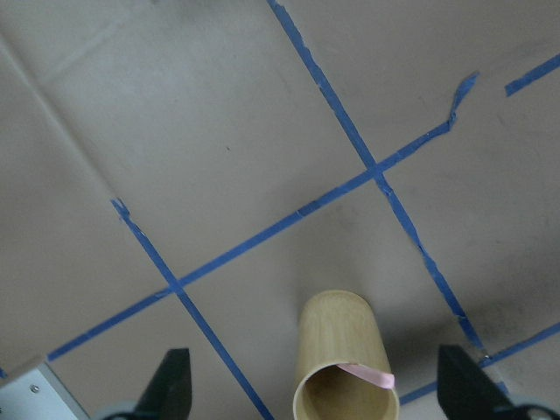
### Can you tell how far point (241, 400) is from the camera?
Point (241, 400) sits about 455 millimeters away.

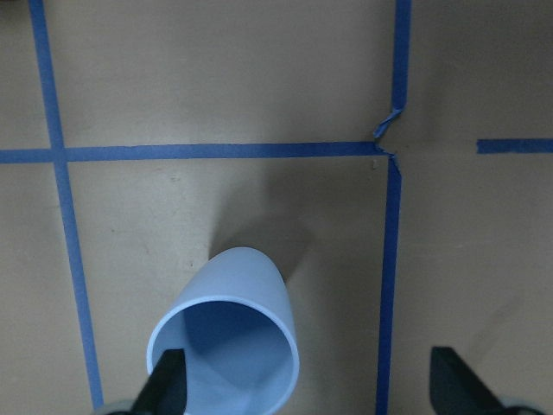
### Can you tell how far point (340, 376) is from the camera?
Point (340, 376) sits about 327 millimeters away.

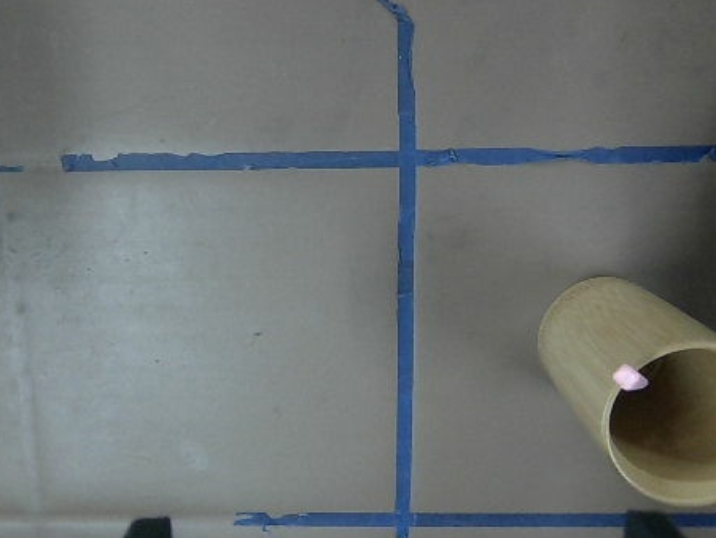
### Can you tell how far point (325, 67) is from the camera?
Point (325, 67) sits about 426 millimeters away.

